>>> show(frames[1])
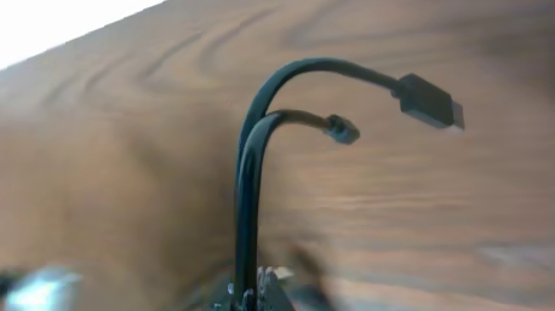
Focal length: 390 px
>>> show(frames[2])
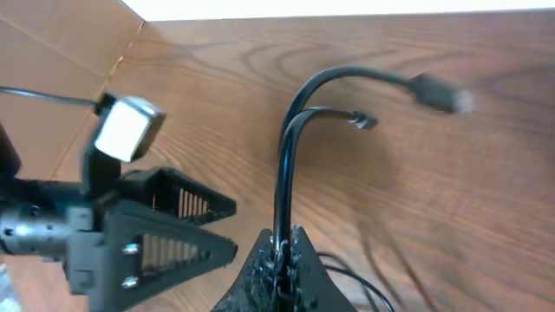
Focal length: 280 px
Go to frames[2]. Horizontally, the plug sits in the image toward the right.
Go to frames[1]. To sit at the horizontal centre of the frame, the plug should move left.
